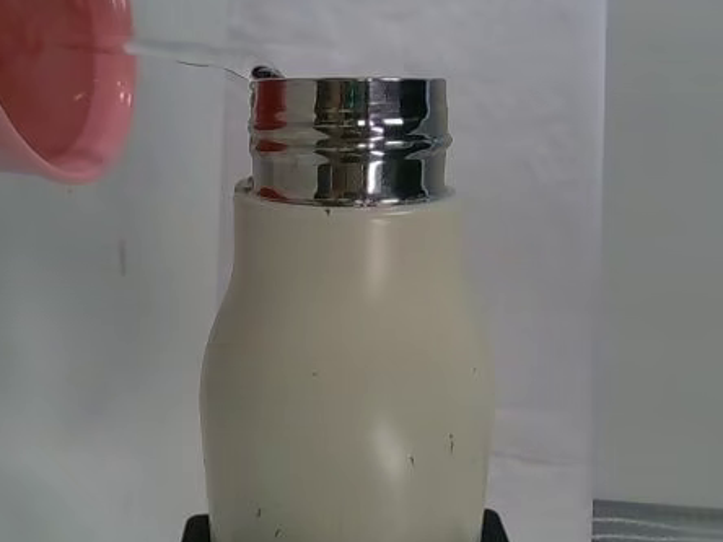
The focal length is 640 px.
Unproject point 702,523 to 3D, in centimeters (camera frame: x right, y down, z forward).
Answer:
(38.2, 28.3, 71.7)

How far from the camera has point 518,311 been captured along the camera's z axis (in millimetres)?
528

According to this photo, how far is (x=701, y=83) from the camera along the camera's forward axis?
75.0cm

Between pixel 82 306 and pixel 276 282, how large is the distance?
0.666 ft

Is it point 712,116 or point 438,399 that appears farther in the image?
point 712,116

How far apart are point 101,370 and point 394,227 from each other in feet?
0.785

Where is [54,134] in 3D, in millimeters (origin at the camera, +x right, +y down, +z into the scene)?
(-75, -33, 154)

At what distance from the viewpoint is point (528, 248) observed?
531 millimetres

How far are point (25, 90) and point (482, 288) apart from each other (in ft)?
1.374

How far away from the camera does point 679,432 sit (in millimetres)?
726

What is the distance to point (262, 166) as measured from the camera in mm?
128

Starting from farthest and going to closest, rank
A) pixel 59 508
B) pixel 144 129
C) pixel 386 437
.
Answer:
pixel 144 129, pixel 59 508, pixel 386 437

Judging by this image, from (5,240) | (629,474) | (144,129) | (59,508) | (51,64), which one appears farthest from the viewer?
(629,474)

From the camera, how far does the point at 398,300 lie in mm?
125

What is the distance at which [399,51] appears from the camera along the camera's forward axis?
1.829ft

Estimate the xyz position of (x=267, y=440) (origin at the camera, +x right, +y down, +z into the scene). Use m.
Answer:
(-0.019, 0.035, 0.129)

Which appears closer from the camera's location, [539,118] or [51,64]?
[51,64]

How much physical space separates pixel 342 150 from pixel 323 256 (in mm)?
20

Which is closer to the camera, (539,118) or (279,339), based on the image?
(279,339)

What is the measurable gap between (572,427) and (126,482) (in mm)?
349

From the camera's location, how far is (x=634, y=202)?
2.455 ft

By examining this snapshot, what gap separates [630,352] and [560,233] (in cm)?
27.9

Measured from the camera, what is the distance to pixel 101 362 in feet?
1.019
